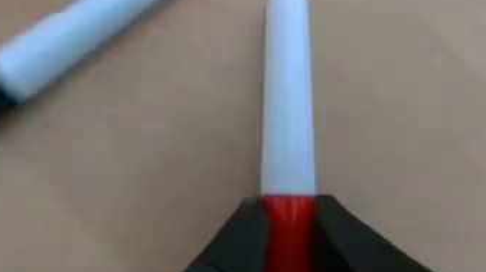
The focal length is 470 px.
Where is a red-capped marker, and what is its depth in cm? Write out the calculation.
Pixel: (286, 183)
Edges: (261, 178), (315, 178)
Span in the image = 315 - 261 = 54 px
Real span ~ 1.1 cm
Distance from the camera = focal length * real span / span in the image = 470 * 1.1 / 54 = 9.6 cm
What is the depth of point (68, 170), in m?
0.111
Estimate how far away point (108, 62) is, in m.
0.114
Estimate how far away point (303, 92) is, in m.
0.107
